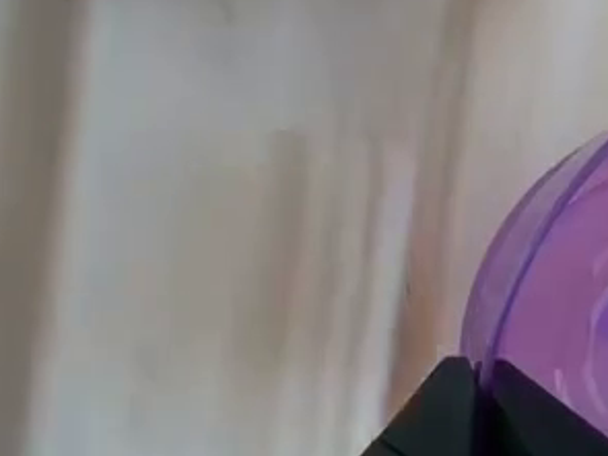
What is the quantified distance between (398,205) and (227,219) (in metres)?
0.045

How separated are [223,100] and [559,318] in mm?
99

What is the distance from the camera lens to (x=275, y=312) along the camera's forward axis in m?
0.180

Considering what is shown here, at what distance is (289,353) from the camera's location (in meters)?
0.180

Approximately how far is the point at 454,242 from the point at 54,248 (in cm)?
10.2

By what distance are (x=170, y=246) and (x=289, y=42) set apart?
2.36 inches

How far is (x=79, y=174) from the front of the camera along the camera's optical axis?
172 millimetres

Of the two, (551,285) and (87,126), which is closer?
(551,285)

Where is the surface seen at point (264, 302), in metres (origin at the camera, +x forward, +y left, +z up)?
(0.179, 0.010, -0.020)

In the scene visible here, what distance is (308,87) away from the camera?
179 millimetres

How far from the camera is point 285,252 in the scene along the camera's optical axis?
17.9 centimetres

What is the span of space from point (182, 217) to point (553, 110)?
0.108 m

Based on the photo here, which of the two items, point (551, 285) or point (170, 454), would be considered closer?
point (551, 285)

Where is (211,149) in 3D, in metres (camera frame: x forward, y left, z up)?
(0.176, 0.022, 0.019)

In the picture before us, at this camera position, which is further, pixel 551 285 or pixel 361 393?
pixel 361 393

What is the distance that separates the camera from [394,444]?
7.2 cm

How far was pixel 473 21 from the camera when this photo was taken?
0.184 metres

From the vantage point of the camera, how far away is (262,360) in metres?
0.180

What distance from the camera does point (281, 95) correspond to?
0.583ft

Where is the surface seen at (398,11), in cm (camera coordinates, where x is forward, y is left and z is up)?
(18.1, -2.6, 5.8)

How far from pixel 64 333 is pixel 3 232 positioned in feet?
0.090
